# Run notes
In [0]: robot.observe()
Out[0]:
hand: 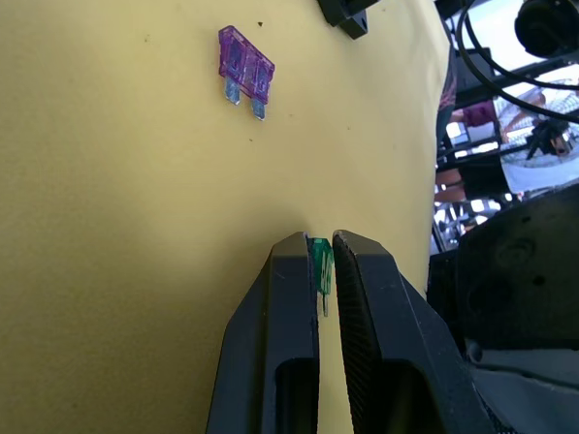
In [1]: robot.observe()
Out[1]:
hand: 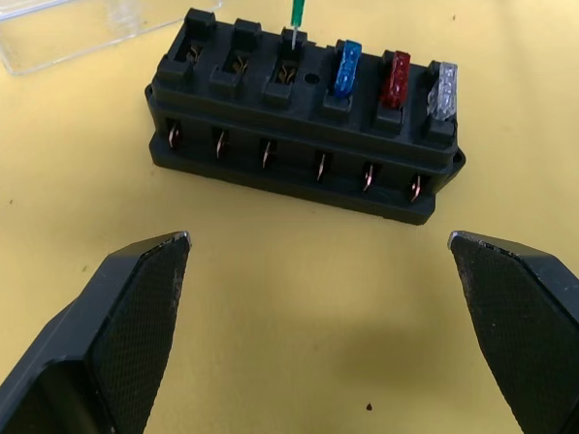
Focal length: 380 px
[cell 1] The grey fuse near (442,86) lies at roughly 109 mm from the camera.
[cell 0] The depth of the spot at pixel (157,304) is 73 mm.
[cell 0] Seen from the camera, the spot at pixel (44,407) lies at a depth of 57 mm.
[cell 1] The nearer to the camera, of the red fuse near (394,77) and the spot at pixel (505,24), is the red fuse near (394,77).
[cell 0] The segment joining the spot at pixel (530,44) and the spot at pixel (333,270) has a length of 426 mm.
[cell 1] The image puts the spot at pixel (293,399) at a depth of 99 mm.
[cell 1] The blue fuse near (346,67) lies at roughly 108 mm from the camera.
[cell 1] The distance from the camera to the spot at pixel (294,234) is 121 mm.
